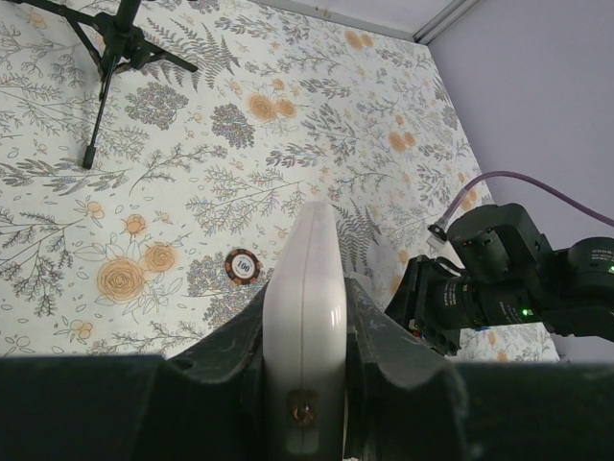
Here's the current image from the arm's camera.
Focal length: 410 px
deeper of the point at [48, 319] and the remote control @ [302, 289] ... The point at [48, 319]
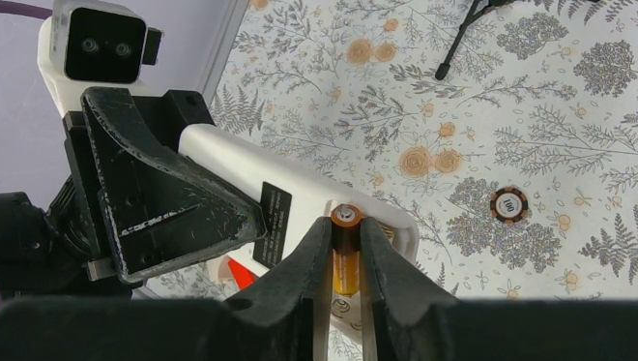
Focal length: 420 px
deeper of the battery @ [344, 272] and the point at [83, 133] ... The point at [83, 133]
